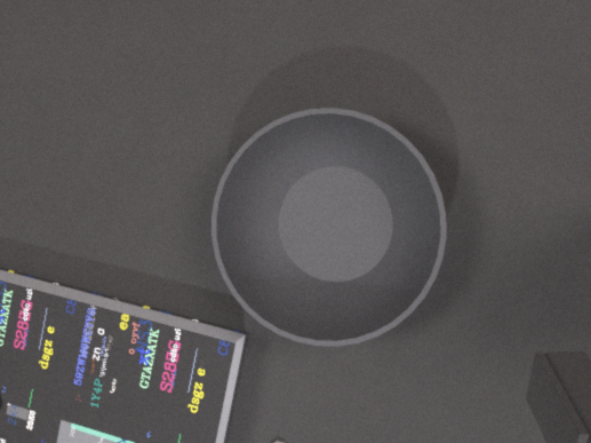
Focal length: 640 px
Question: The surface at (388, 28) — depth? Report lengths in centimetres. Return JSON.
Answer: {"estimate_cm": 37.9}

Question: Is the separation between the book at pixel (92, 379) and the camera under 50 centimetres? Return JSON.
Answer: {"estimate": true}

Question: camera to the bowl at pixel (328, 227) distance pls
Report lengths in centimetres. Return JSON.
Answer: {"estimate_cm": 38.8}

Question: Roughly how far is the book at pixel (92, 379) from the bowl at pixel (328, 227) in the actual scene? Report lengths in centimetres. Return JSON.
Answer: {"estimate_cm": 17.3}

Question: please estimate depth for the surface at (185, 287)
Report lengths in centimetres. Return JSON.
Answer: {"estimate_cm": 41.4}

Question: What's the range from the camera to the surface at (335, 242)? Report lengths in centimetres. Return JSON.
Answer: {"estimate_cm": 38.8}

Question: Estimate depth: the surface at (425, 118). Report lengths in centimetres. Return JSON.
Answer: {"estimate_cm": 37.7}

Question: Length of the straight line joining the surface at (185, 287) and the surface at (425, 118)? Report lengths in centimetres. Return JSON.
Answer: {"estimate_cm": 18.4}

